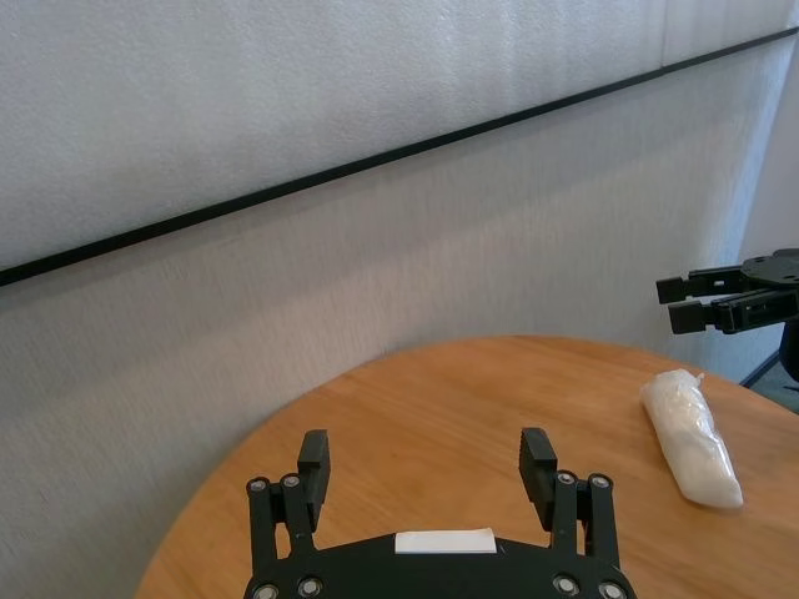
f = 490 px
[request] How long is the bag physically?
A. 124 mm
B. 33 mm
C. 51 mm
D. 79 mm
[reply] A
